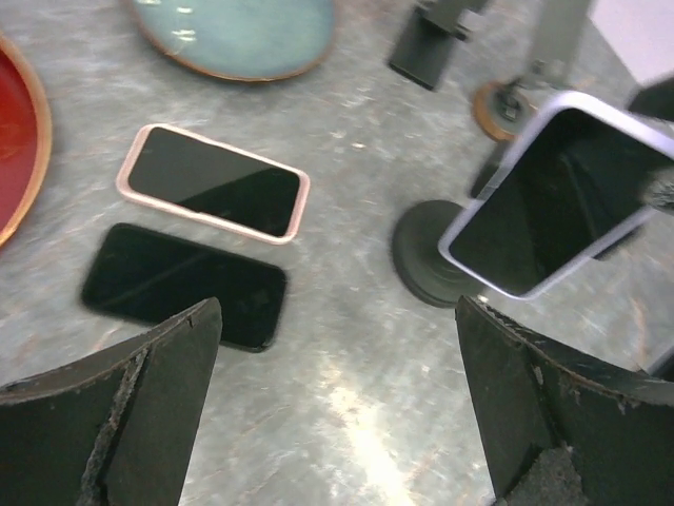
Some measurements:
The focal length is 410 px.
Query: Which is it in the photo: is the phone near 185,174 to the left or to the right of the round-footed stand near 429,276?
Result: Left.
Query: Using the teal plate near 228,39 as the origin, is the phone up or down along the image's vertical axis?
Result: Down.
Query: Seen from the wrist camera, is moving the teal plate near 228,39 toward the round-footed stand near 429,276 a move to the right or to the left?
Result: Right.
Query: To get to the phone, does the round-footed stand near 429,276 need to travel up or down in the frame?
Result: Up.
